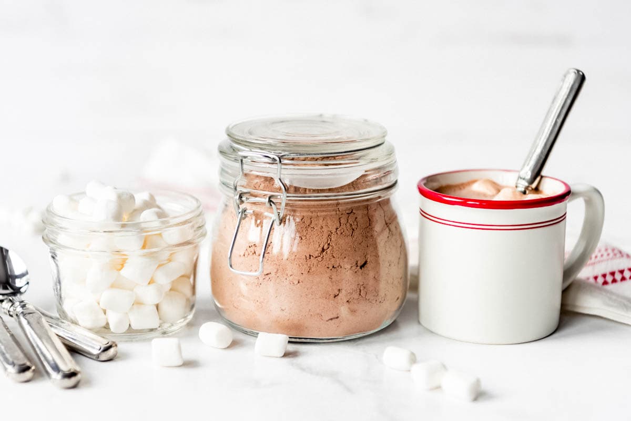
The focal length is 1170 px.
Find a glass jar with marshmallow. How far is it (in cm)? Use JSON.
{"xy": [125, 259], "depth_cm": 64.9}
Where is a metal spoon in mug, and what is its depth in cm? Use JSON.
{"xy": [549, 130], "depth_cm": 66.0}
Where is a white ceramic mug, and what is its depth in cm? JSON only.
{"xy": [499, 258], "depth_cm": 63.8}
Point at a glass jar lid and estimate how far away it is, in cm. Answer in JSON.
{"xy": [307, 155], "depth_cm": 62.4}
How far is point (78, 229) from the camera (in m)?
0.648
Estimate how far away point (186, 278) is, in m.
0.674
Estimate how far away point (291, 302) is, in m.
0.636
